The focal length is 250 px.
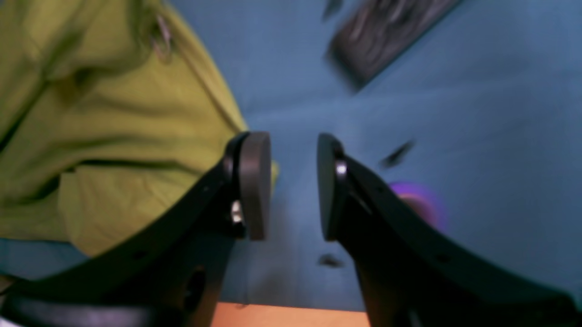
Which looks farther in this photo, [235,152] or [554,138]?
[554,138]

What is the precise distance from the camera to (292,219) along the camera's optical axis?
198 mm

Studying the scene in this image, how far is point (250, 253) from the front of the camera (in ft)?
0.69

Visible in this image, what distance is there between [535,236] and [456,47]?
130 mm

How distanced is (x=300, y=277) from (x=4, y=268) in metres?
0.37

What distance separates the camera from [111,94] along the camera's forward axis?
21.1 centimetres

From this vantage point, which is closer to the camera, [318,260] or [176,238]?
[176,238]

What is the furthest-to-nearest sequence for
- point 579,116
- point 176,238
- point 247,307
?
1. point 247,307
2. point 579,116
3. point 176,238

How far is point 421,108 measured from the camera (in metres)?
0.16

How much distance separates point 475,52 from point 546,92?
4.6 cm

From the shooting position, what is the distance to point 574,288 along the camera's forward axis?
0.15 metres

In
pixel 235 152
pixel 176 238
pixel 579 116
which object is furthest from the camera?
pixel 579 116

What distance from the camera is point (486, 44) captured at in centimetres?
14.6

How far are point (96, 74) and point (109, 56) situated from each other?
26 mm

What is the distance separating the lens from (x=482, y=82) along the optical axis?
0.496 feet

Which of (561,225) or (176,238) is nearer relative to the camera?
(176,238)

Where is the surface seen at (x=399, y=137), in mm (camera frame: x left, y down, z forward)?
(-74, -18, 169)

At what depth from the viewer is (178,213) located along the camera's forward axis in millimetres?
70

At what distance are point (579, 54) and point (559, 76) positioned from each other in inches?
0.56

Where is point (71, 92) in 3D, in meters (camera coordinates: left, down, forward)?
(0.201, -0.065, 0.225)

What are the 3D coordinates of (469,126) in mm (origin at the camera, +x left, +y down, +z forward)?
(-113, -24, 157)

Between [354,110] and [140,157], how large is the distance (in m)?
0.18

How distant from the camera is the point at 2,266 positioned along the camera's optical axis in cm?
29.7
